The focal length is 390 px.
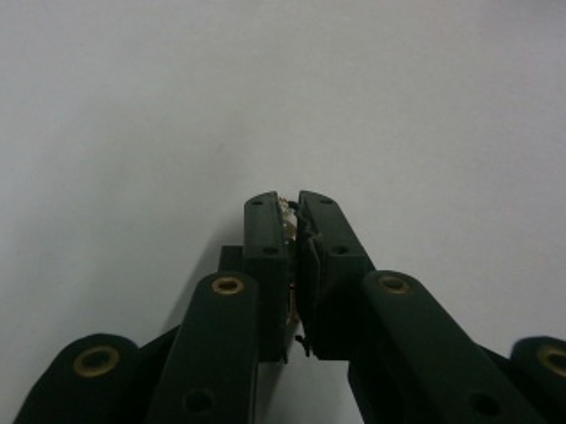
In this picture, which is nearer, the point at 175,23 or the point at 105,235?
the point at 105,235

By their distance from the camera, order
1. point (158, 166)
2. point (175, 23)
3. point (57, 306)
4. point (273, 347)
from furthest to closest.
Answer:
point (175, 23)
point (158, 166)
point (57, 306)
point (273, 347)

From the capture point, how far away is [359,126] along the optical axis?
13.7 cm

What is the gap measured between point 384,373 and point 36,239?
3.90 inches

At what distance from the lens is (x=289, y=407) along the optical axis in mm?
98

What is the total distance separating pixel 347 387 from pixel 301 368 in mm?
13

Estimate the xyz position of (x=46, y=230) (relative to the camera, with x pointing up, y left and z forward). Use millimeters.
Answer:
(-5, 69, 107)

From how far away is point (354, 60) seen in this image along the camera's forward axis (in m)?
0.150

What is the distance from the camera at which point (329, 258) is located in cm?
7.4

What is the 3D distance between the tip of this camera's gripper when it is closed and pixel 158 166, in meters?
0.046

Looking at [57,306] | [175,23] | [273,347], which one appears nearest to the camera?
[273,347]

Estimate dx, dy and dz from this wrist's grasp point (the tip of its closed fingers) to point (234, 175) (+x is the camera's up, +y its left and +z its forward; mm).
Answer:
(19, 16, 9)

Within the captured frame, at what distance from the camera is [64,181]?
114 millimetres

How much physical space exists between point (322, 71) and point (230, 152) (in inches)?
1.97

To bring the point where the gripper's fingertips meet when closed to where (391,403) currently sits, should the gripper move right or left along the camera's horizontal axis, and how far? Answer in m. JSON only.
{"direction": "right", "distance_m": 0.017}

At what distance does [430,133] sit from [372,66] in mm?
35

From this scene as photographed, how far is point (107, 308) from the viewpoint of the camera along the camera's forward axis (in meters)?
0.101

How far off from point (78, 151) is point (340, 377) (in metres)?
0.104

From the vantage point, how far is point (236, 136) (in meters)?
0.129

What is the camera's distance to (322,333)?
0.076 meters

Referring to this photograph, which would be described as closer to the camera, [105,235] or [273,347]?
[273,347]

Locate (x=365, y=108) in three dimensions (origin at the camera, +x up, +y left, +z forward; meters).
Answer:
(0.037, -0.029, 0.141)

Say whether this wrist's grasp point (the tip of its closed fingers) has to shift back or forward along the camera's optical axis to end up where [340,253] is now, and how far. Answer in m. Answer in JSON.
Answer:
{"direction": "back", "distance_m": 0.036}

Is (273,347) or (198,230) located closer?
(273,347)

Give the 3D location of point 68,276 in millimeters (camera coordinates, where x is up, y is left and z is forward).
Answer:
(-18, 60, 103)

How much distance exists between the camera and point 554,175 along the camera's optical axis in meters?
0.140

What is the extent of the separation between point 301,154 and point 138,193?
0.054 m
